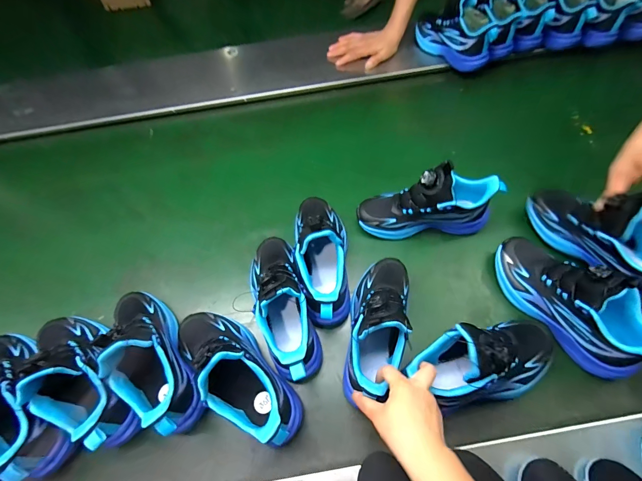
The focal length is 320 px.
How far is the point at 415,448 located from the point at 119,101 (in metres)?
1.082

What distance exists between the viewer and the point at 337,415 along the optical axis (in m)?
0.467

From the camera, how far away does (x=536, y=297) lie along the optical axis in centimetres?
48.8

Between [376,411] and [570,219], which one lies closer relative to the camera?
[376,411]

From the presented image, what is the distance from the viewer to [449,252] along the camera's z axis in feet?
1.950

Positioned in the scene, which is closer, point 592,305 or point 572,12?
point 592,305

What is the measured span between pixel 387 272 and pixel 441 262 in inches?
5.34

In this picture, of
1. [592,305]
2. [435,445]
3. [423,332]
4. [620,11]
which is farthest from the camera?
[620,11]

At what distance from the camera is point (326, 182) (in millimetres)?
697

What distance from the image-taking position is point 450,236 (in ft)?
1.964

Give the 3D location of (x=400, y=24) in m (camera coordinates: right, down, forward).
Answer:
(0.210, -0.573, 0.848)

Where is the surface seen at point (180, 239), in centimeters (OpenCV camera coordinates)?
(-27.5, -0.1, 62.3)

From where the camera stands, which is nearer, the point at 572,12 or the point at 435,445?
the point at 435,445

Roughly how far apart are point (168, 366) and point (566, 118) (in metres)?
0.947

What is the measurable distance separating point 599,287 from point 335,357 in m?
0.374

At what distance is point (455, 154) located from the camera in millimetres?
701

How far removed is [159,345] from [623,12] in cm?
122.3

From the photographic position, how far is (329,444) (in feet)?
1.475

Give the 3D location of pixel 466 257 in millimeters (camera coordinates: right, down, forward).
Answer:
(267, 31, 584)

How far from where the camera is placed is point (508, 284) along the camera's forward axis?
0.523 meters

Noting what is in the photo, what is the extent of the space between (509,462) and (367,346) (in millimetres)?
233

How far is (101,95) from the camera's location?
0.900 metres

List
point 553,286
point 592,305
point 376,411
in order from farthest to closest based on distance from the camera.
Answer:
point 553,286, point 592,305, point 376,411
